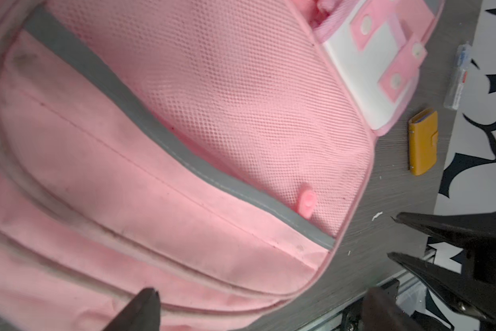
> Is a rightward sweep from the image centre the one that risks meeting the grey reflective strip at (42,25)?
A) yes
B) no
B) no
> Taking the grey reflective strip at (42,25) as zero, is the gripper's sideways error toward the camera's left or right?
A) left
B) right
B) right
